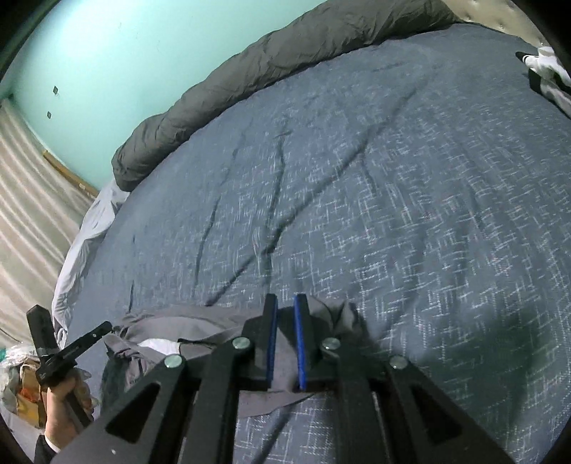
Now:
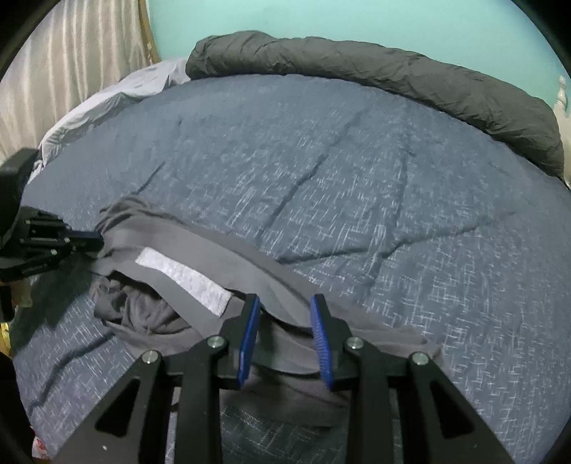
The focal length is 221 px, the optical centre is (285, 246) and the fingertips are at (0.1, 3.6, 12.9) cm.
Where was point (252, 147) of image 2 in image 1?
[175, 230]
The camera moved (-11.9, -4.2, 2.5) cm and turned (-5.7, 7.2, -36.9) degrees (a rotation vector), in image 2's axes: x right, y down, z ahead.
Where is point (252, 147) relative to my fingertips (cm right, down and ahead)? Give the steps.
Match in image 1: (175, 230)
Lens distortion: too large to triangulate
Depth by eye ≈ 29.5 cm
Right of the camera ≈ -4.8 cm
Down from the camera ≈ -14.3 cm
Offset = (right, down, depth) - fingertips = (-4.8, -14.3, 29.5) - (0.1, 3.6, 12.9) = (-4.9, -17.9, 16.6) cm
If I closed now, would that point be between the fingertips? no
